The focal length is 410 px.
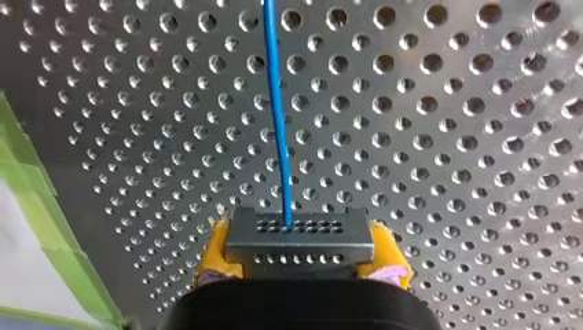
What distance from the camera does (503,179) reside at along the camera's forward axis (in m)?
0.212

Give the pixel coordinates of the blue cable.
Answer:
(278, 117)

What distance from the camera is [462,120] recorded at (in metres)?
0.194

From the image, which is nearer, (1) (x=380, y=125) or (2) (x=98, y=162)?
(1) (x=380, y=125)

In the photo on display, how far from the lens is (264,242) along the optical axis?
4.48 inches

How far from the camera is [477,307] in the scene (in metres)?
0.273

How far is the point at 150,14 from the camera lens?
197mm

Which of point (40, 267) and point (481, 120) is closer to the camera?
point (481, 120)

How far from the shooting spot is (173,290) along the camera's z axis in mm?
349

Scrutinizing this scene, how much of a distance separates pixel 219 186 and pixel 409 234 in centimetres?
12.1

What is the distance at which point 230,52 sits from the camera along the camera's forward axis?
200mm

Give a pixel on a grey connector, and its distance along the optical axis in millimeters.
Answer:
[300, 238], 115 millimeters

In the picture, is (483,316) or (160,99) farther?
(483,316)

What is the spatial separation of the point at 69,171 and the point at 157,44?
0.129 metres

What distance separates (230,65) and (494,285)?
205 millimetres

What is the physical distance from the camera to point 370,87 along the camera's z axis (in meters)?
0.194

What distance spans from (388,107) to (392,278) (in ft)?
0.353

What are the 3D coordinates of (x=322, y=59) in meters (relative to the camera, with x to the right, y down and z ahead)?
(0.013, -0.054, 0.191)

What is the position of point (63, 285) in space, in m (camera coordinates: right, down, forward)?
(-0.216, 0.102, 0.391)
